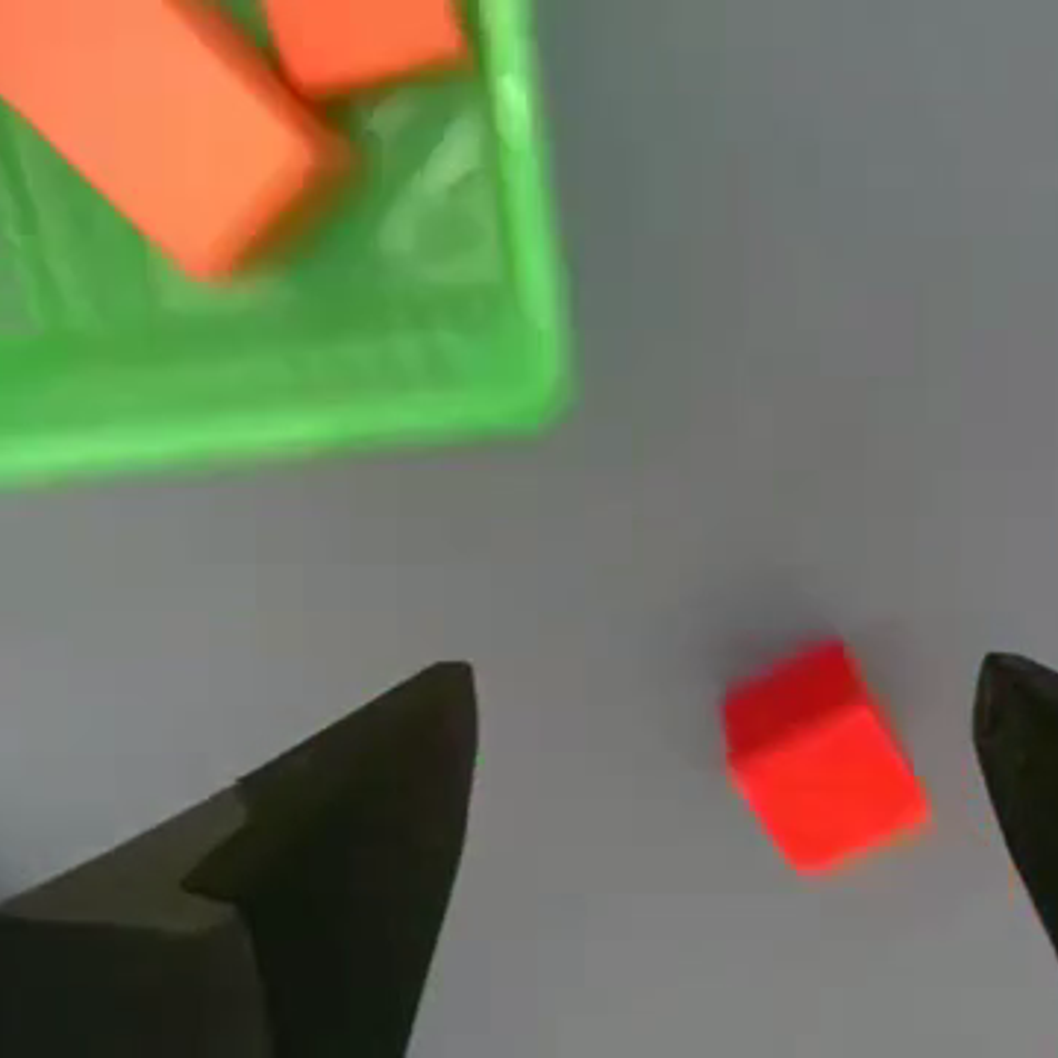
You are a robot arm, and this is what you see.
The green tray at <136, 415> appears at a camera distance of 14.4 centimetres.
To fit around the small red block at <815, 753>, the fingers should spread 3.3 centimetres.
